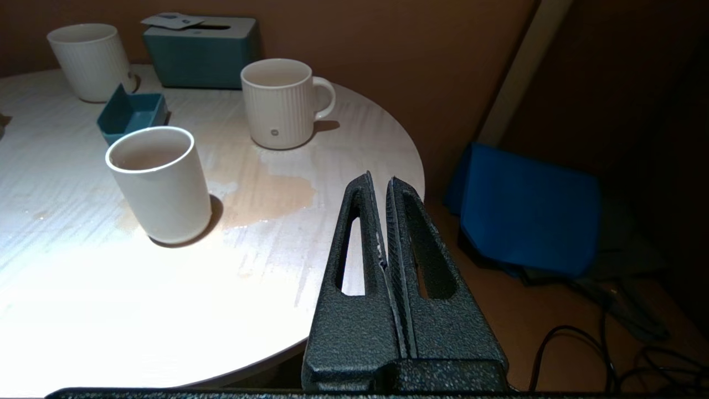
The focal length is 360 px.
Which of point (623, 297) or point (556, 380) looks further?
point (623, 297)

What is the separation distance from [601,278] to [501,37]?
523 mm

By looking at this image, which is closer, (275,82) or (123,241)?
(123,241)

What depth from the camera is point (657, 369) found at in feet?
1.905

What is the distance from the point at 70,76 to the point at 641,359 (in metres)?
1.053

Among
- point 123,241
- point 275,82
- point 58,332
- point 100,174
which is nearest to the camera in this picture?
point 58,332

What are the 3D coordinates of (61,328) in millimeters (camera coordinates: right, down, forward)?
(-249, 110, 300)

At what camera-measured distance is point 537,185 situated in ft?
2.454

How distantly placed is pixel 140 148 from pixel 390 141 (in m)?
0.329

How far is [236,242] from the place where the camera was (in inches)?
15.01

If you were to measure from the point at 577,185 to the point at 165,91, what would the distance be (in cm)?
84.3

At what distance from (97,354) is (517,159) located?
0.779m

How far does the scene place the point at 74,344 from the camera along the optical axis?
0.291 m

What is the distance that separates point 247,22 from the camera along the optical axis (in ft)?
2.121

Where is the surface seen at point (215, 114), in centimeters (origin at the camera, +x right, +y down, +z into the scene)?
(-22.8, -14.1, 58.4)

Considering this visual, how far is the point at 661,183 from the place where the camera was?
2.306 feet

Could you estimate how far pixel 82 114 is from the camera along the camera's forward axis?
1.841ft

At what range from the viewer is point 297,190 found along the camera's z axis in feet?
1.467

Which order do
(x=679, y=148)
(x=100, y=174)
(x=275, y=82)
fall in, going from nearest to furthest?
(x=100, y=174)
(x=275, y=82)
(x=679, y=148)

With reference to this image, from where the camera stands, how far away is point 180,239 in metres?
0.365

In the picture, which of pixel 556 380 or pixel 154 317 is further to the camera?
pixel 556 380

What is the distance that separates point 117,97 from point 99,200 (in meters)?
0.181

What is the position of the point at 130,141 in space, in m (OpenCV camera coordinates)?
(-0.217, -0.057, 0.345)
